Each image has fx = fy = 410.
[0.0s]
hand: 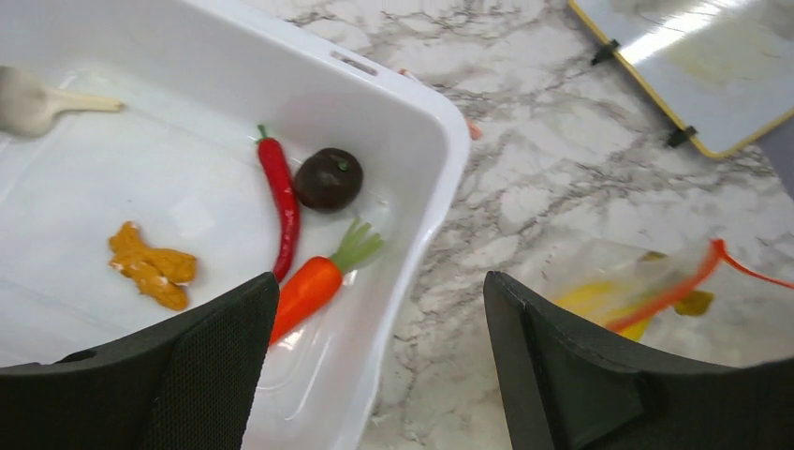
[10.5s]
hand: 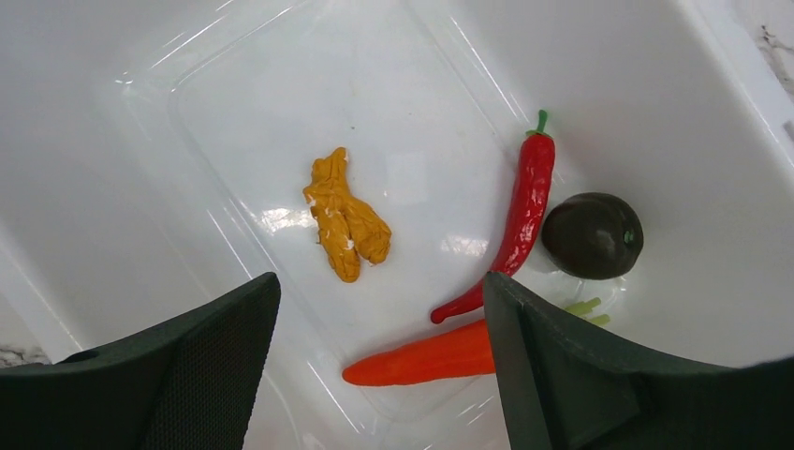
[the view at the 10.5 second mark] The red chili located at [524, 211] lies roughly 18 centimetres from the fingertips.
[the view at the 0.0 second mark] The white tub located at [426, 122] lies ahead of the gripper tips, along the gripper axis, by 18 centimetres.
